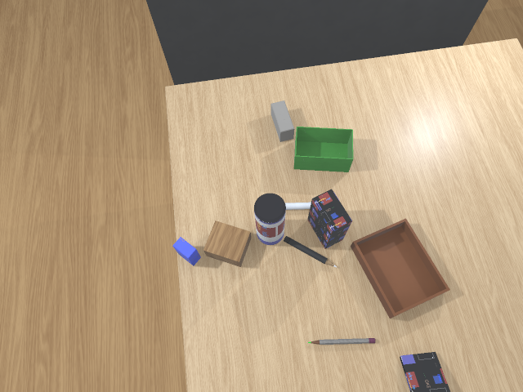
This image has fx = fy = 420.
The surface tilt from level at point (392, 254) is 0°.
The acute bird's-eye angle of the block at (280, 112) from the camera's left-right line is 75°.
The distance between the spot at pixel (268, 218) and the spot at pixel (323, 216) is 98 mm.
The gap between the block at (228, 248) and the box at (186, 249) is 10 mm.
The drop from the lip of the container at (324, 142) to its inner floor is 54 mm.
